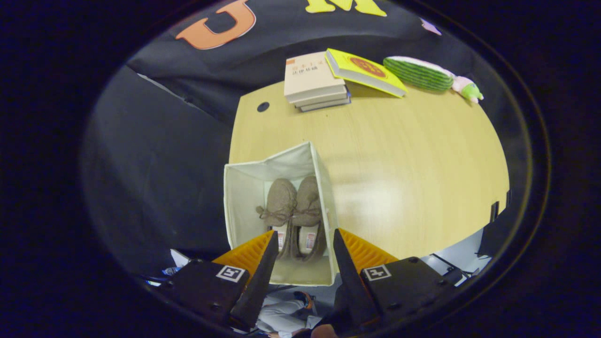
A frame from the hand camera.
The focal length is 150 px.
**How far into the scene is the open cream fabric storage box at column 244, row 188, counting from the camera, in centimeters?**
Maybe 31 cm.

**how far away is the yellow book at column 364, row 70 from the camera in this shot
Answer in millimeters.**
Roughly 302 mm.

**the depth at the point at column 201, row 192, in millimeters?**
It's 677 mm away.

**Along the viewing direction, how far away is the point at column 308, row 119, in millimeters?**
Looks like 451 mm.

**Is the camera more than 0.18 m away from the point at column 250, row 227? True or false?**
true

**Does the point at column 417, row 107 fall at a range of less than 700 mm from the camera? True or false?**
true

